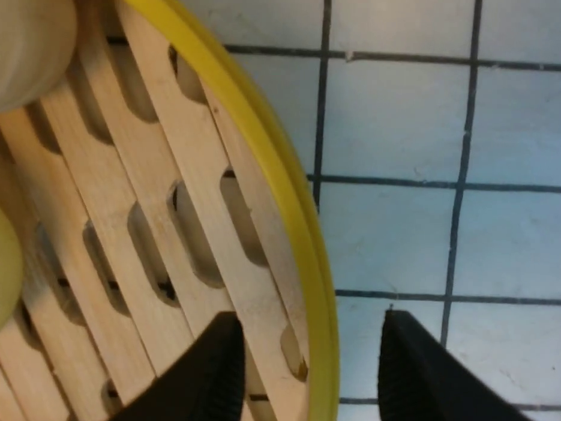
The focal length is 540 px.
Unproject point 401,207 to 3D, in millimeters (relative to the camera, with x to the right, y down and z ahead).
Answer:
(39, -1, 173)

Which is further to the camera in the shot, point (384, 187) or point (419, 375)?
point (384, 187)

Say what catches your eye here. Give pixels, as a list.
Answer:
- steamer (293, 177)

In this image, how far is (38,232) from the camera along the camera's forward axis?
0.551 feet

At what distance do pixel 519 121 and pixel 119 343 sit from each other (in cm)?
14.4

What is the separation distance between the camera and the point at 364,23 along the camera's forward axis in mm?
163

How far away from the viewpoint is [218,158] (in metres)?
0.160

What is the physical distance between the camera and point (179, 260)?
16.8cm

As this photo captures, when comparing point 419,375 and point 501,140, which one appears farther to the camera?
point 501,140

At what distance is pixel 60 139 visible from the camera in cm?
16.2

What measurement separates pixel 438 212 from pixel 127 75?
0.343ft

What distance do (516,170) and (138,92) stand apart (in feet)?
0.393

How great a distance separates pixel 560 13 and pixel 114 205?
147mm

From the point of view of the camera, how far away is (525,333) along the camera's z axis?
0.181 meters

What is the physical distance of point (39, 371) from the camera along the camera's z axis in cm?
17.1

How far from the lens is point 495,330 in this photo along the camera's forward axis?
0.594 feet

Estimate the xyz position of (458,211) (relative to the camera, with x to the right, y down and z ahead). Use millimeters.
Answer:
(58, 0, 174)
